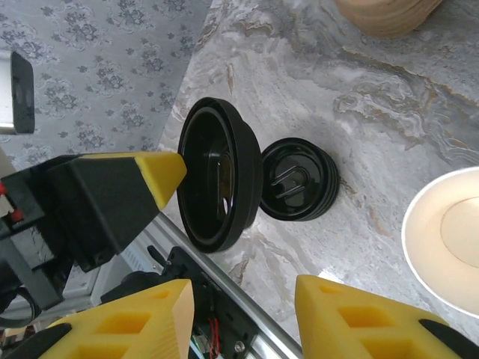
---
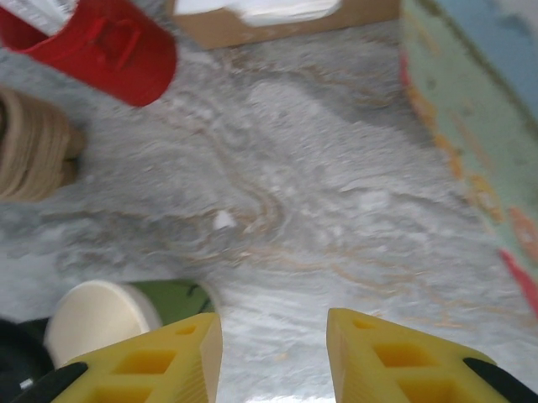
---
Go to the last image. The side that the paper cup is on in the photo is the left.
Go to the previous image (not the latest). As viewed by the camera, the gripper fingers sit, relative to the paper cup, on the left.
